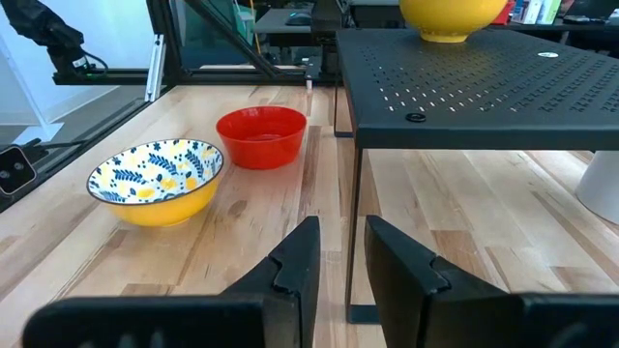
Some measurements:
the point at (419, 259) depth (from camera)	7 centimeters
closer to camera (the point at (391, 292) vs the point at (207, 230))	The point at (391, 292)
the point at (176, 253) compared to the point at (355, 33), nearer	The point at (176, 253)
farther target (the point at (173, 45), the point at (177, 124))	The point at (173, 45)
